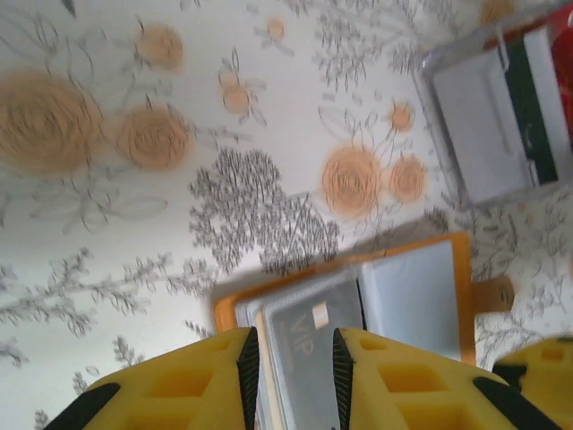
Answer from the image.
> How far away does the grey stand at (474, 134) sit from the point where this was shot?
It's about 21.2 centimetres away.
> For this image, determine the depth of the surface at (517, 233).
Depth: 26.8 centimetres.
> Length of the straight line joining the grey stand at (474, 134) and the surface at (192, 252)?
It's about 17.9 centimetres.
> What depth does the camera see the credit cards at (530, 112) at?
The camera is 19.8 centimetres from the credit cards at (530, 112).
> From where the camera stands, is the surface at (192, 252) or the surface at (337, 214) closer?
Looks like the surface at (192, 252).
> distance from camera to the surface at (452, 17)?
Roughly 22.9 centimetres from the viewpoint.
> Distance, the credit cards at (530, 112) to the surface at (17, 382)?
That's roughly 28.0 centimetres.
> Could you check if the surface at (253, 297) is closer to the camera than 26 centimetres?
Yep
